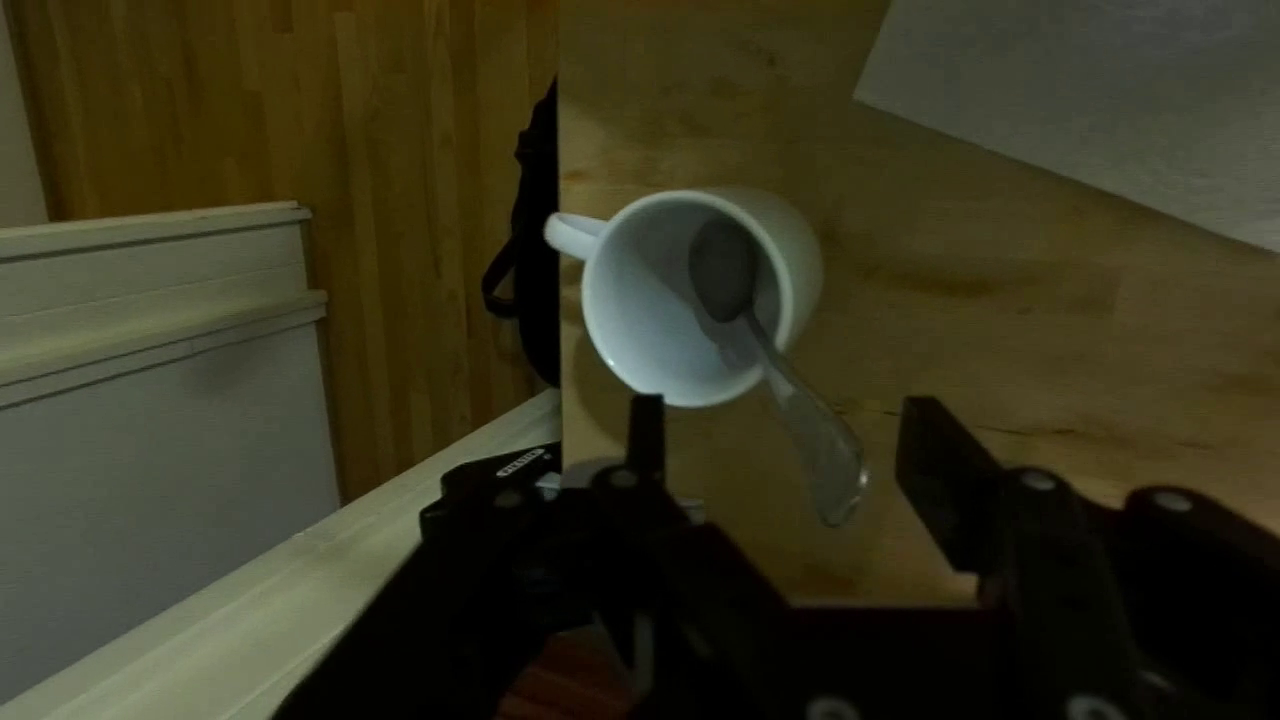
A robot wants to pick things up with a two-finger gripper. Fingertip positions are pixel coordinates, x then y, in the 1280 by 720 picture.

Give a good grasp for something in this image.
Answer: [[726, 413], [757, 179]]

